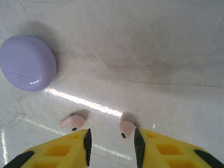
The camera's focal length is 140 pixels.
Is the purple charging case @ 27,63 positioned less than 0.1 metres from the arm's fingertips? Yep.
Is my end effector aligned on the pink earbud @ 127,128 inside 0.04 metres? Yep.
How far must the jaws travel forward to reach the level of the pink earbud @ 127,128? About 0.026 metres.
